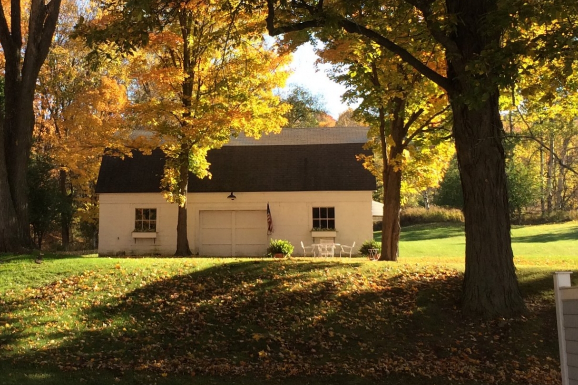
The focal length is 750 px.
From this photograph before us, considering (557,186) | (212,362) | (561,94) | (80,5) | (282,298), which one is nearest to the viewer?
(212,362)

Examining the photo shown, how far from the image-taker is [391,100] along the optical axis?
65.7ft

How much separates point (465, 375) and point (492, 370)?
1.47ft

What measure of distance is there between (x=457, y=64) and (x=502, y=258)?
3.41m

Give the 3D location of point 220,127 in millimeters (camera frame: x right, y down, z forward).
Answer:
(-2092, -1996, 22681)

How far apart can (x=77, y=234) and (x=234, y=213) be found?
40.8 feet

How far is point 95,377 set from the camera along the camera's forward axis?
10504mm

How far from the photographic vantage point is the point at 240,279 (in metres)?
15.3

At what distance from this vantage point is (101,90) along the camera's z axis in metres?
31.9

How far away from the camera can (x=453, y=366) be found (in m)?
11.9

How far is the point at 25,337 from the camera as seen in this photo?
468 inches

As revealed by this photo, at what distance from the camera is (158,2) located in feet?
40.2

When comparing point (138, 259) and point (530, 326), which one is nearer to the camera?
point (530, 326)

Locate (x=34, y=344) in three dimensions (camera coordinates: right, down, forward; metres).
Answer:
(-4.01, 2.40, 11.65)

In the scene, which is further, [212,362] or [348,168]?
[348,168]

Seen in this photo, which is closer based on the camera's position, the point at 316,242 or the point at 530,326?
the point at 530,326

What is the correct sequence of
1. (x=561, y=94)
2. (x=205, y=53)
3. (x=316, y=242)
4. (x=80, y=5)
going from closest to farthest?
(x=561, y=94)
(x=205, y=53)
(x=316, y=242)
(x=80, y=5)

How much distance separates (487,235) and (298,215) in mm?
16767

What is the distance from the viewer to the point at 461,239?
40582 mm

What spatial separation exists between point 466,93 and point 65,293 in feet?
26.4

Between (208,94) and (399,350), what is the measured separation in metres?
12.7

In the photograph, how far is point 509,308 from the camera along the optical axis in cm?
1325

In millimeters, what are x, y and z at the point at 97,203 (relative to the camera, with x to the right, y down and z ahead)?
(-8947, 515, 34498)
